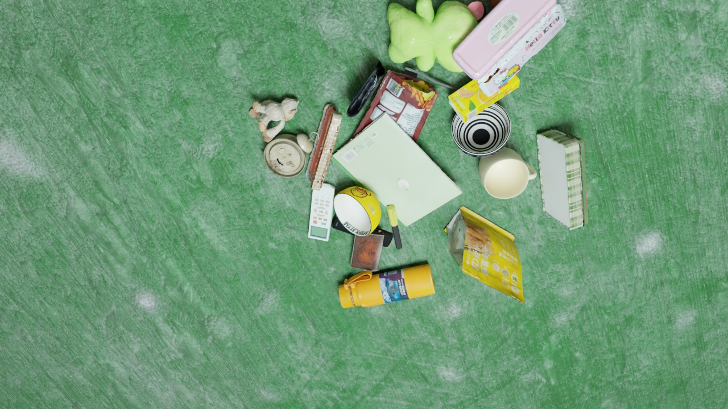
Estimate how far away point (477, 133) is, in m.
1.073
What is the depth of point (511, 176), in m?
1.086
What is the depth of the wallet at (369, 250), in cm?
126.3
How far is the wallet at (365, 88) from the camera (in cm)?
106.8
